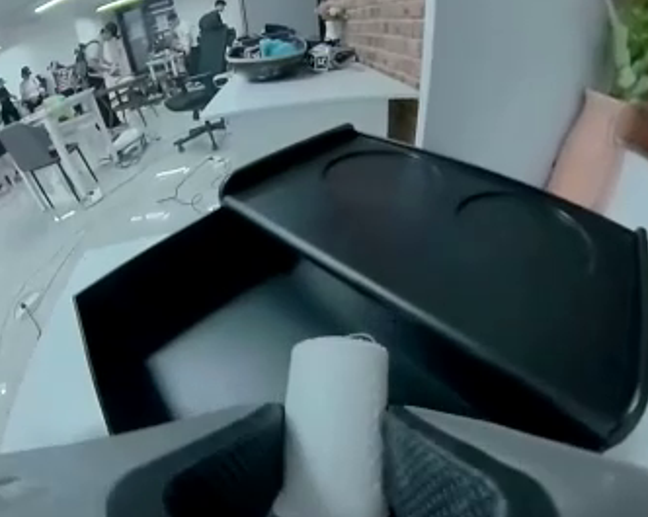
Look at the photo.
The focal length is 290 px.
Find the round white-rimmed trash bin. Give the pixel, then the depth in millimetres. I don't see any round white-rimmed trash bin in this image.
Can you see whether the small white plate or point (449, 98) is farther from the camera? I don't see any small white plate in this image.
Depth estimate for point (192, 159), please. approximately 2422 mm
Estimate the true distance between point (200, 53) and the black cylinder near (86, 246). I don't see the black cylinder anywhere in the frame.
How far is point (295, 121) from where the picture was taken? approximately 782 mm
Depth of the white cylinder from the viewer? approximately 96 mm
